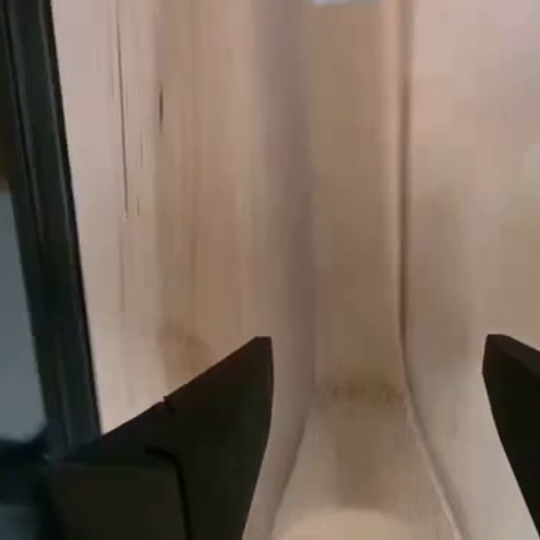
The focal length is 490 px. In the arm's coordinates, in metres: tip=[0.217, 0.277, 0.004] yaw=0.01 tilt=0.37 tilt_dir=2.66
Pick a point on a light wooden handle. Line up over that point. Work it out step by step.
Light wooden handle: pixel (354, 270)
Going straight down, the gripper lands at: (401, 336)
Error right in the picture ≈ -0.012 m
Error up in the picture ≈ 0.015 m
Picture right, in the arm's axes = (cos(yaw), sin(yaw)) = (cos(0.01), sin(0.01)) = (1.000, 0.010)
Picture up, in the arm's axes = (-sin(yaw), cos(yaw)) = (-0.010, 1.000)
Move = error right × picture right + error up × picture up = -0.012 × (1.000, 0.010) + 0.015 × (-0.010, 1.000) = (-0.012, 0.015) m
New position = tip + move = (0.217, 0.277) + (-0.012, 0.015) = (0.205, 0.292) m
Distance to move = √((-0.012)² + 0.015²) = 0.019 m
Lined up before moving (within 0.02 m)? 0.019 < 0.02, so yes
